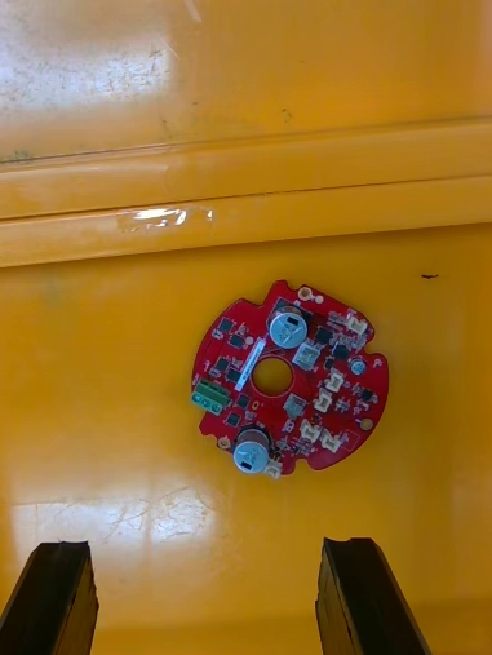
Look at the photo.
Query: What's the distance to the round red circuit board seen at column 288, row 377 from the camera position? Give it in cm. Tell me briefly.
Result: Roughly 25 cm from the viewpoint.
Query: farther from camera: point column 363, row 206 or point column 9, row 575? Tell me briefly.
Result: My answer is point column 9, row 575.
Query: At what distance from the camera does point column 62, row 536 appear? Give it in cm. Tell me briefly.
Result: 28 cm from the camera.
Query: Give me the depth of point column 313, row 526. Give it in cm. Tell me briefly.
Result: Looks like 28 cm.
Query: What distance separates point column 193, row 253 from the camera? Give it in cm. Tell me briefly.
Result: Roughly 23 cm from the viewpoint.
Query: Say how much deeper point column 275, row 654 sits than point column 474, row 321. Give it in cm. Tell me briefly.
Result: Just about 6 cm.
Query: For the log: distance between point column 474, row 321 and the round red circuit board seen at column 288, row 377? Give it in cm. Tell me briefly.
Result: That's roughly 9 cm.
